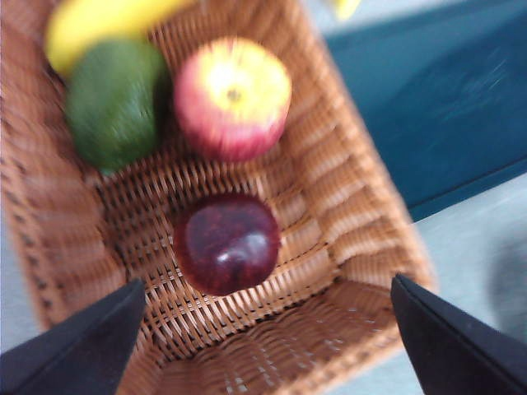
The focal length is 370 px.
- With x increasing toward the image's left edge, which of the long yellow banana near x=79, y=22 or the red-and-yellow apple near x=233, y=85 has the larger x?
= the long yellow banana
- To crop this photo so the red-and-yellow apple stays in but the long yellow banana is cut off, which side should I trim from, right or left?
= left
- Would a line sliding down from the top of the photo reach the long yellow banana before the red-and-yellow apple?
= yes
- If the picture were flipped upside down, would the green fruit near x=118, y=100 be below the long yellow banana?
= no
